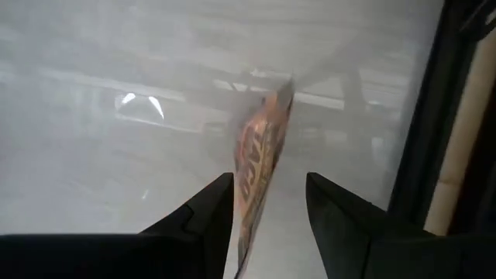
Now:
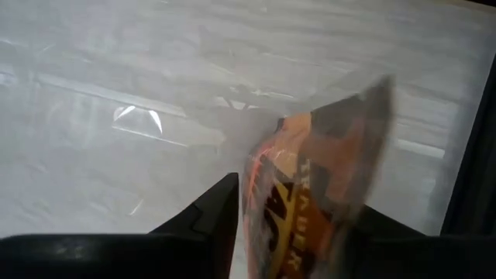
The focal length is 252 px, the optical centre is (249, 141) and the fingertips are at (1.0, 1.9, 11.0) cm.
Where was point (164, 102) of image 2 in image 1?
[164, 90]
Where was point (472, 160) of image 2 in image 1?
[419, 117]
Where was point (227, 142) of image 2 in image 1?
[224, 122]
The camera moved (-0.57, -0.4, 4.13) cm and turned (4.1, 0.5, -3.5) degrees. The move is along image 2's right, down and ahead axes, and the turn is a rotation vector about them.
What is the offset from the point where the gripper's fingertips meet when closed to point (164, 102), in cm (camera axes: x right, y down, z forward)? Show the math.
Same point in image 1: (164, 90)
Lens distortion: small
With the camera's turn undone = (164, 90) rotated by (-4.1, -0.5, 3.5) degrees = (165, 103)
Shift in x = 165 − 164 = 1 px, too small to triangulate
Estimated depth ≈ 16.4 cm
Right of the camera = (x − centre x) × depth / focal length = (164 − 249) × 16.4 / 252 = -5.5 cm
Down from the camera = (y − centre y) × depth / focal length = (102 − 141) × 16.4 / 252 = -2.5 cm
From the fingertips = (right, down, depth) − fingertips = (-5.5, -2.5, 16.4) − (1.0, 1.9, 11.0) = (-6.5, -4.4, 5.4) cm
If I closed now, would that point be between the fingertips? no
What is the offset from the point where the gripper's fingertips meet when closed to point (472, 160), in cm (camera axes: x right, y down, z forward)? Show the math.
Same point in image 1: (419, 117)
Lens distortion: small
With the camera's turn undone = (419, 117) rotated by (-4.1, -0.5, 3.5) degrees = (416, 145)
Shift in x = 416 − 472 = -56 px
Pixels from centre = 416 − 249 = 167 px
Depth = (focal length × move right − pixels from centre × move ahead) / shift = (252 × (-0.57) − 167 × 4.13) / (-56) = (-143.64 − 689.71) / (-56) = -833.35 / (-56) = 14.9 cm
Right of the camera ≈ 13.4 cm
Down from the camera ≈ 1.1 cm
From the fingertips = (right, down, depth) − fingertips = (13.4, 1.1, 14.9) − (1.0, 1.9, 11.0) = (12.4, -0.8, 3.9) cm
If I closed now, would that point be between the fingertips? no
